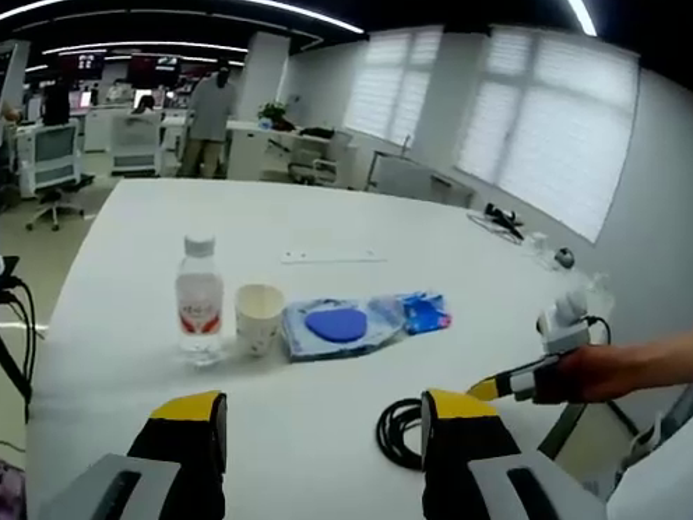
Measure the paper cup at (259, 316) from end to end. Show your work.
Actual span ≈ 9.8 cm
Opposite edges: (259, 284), (259, 355)
Span in pixels = 355 − 284 = 71 px
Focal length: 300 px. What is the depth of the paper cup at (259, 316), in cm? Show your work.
Depth = focal length × actual span ÷ span in pixels = 300 × 9.8 ÷ 71 = 41.4 cm
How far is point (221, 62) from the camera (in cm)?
217.3
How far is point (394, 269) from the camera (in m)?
0.735
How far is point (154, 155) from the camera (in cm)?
216.1
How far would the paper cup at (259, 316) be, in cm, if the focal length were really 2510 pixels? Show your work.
Depth = focal length × actual span ÷ span in pixels = 2510 × 9.8 ÷ 71 = 346.5 cm
